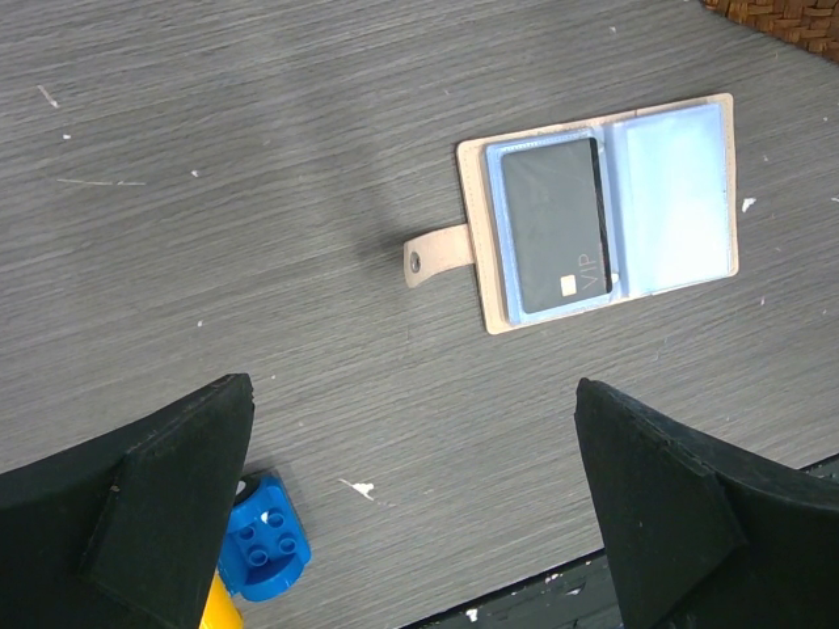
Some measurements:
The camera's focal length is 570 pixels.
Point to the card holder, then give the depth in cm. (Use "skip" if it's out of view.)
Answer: <601, 216>, 30.6 cm
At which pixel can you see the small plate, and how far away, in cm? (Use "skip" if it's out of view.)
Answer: skip
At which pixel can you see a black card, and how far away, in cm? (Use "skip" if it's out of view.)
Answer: <555, 223>, 30.1 cm
